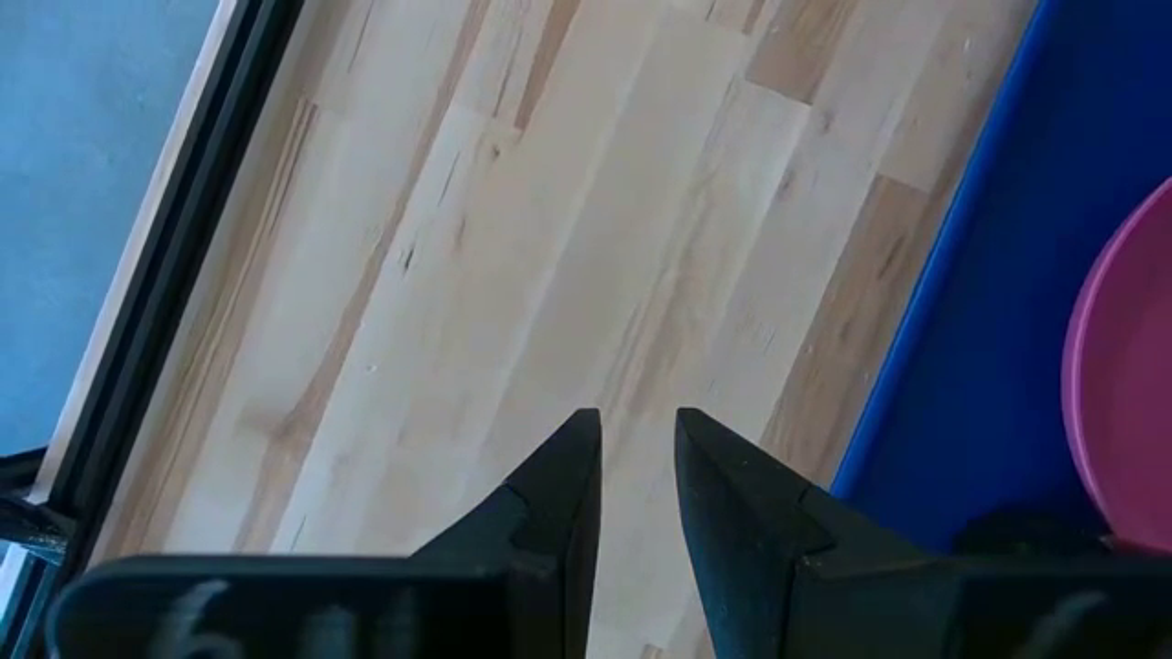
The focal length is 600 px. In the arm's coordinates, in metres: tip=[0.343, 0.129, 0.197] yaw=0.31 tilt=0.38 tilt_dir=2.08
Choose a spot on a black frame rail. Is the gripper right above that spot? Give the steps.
Black frame rail: pixel (226, 134)
Spot straight below the gripper: (642, 380)
Gap right in the picture ≈ -0.224 m
Gap up in the picture ≈ 0.135 m
Picture right, in the arm's axes = (cos(yaw), sin(yaw)) = (cos(0.31), sin(0.31)) = (0.952, 0.305)
Picture up, in the arm's axes = (-sin(yaw), cos(yaw)) = (-0.305, 0.952)
Move = gap right × picture right + gap up × picture up = -0.224 × (0.952, 0.305) + 0.135 × (-0.305, 0.952) = (-0.254, 0.060) m
Goal = tip + move = (0.343, 0.129) + (-0.254, 0.060) = (0.089, 0.189) m
Length of the move = √((-0.254)² + 0.060²) = 0.261 m
Lined up (within 0.02 m)? 0.261 ≥ 0.02, so no
